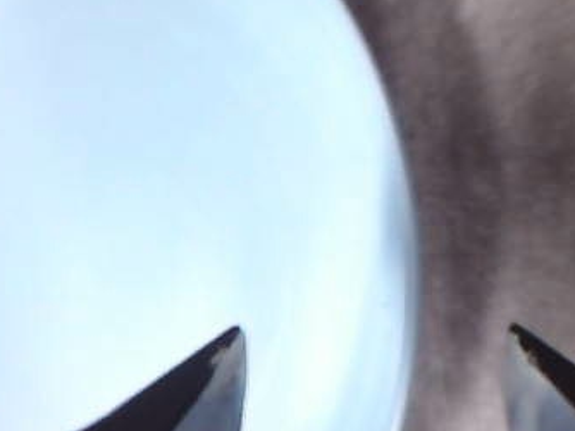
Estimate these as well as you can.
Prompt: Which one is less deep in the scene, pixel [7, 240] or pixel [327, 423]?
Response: Pixel [327, 423].

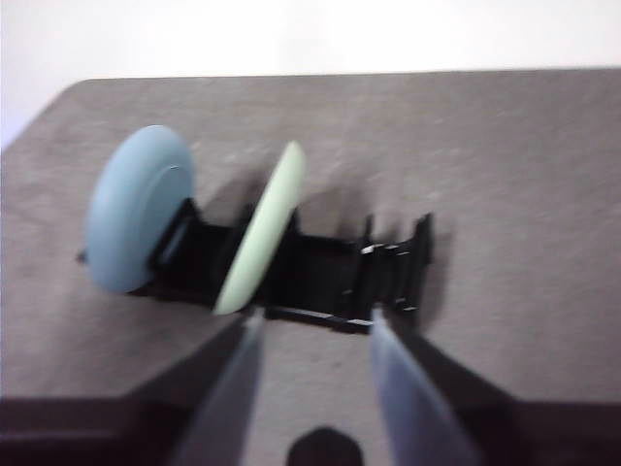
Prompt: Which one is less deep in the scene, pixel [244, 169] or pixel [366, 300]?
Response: Pixel [366, 300].

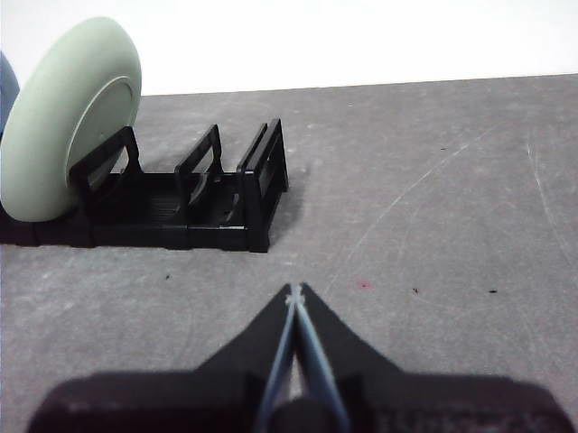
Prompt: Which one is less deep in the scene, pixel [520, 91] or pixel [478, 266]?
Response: Pixel [478, 266].

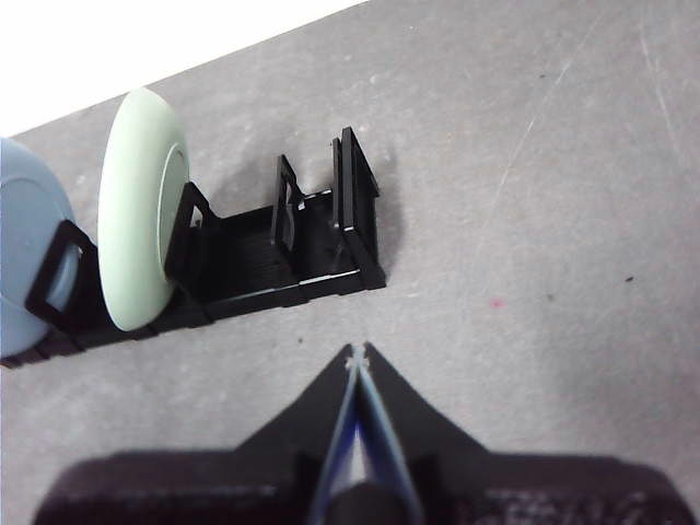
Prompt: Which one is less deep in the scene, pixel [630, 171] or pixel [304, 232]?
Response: Pixel [630, 171].

